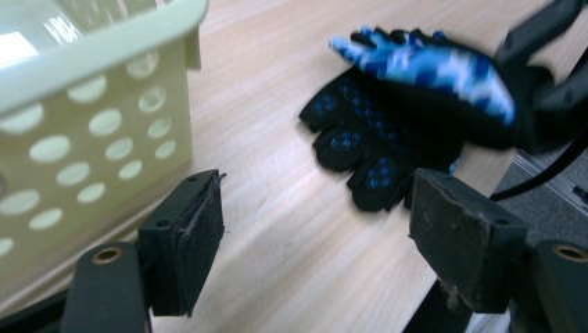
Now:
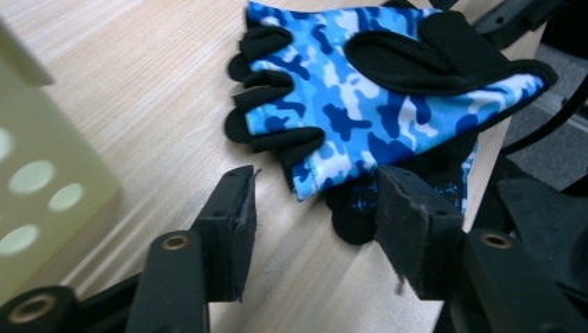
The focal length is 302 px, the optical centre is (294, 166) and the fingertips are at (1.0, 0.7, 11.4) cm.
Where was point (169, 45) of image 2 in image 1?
[243, 61]
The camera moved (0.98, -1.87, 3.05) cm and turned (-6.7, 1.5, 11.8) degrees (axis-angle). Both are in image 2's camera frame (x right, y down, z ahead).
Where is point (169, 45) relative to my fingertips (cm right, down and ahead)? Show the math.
In image 1: (243, 61)
Lens distortion: small
Without the rotation = (243, 61) rotated by (6.7, -1.5, -11.8) degrees = (207, 34)
Parallax in x = 207 - 169 = 38 px
Pixels from centre = 207 - 294 = -87 px
Depth = (focal length * move right - pixels from centre * move ahead) / parallax = (302 * 0.98 - (-87) * 3.05) / 38 = (295.96 - (-265.35)) / 38 = 561.31 / 38 = 14.8 cm
Right of the camera = (x - centre x) * depth / focal length = (169 - 294) * 14.8 / 302 = -6.1 cm
Down from the camera = (y - centre y) * depth / focal length = (45 - 166) * 14.8 / 302 = -5.9 cm
Offset = (right, down, depth) - fingertips = (-6.1, -5.9, 14.8) - (1.0, 0.7, 11.4) = (-7.1, -6.6, 3.4) cm
Would closing now pinch that exact spot? no
